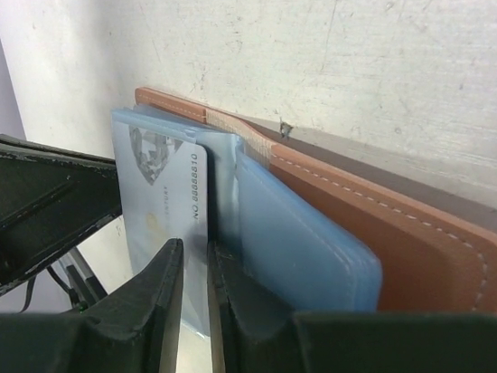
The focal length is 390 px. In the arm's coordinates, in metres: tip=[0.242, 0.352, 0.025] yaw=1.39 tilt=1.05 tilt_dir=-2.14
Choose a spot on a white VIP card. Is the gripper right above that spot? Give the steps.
White VIP card: pixel (160, 161)
Where the gripper would land: (194, 248)
Gap right in the image ≈ -0.020 m
Gap up in the image ≈ 0.028 m
Image right, in the arm's axes = (cos(yaw), sin(yaw)) = (cos(1.39), sin(1.39)) = (0.180, 0.984)
Image up, in the arm's axes = (-sin(yaw), cos(yaw)) = (-0.984, 0.180)
Move = gap right * image right + gap up * image up = -0.020 * (0.180, 0.984) + 0.028 * (-0.984, 0.180) = (-0.031, -0.015) m
Goal = tip + move = (0.242, 0.352) + (-0.031, -0.015) = (0.211, 0.337) m
Distance to move = sqrt((-0.031)^2 + (-0.015)^2) = 0.034 m
Lined up (within 0.02 m)? 0.034 >= 0.02, so no
